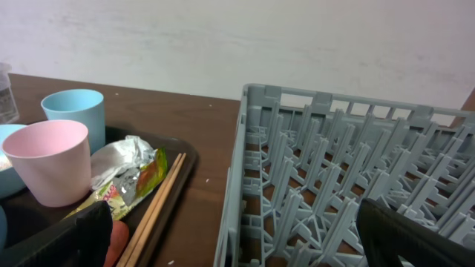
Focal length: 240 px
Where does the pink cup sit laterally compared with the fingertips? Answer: 230 millimeters left
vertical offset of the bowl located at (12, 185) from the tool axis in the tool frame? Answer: 97 millimeters down
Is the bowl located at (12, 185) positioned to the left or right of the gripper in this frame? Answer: left
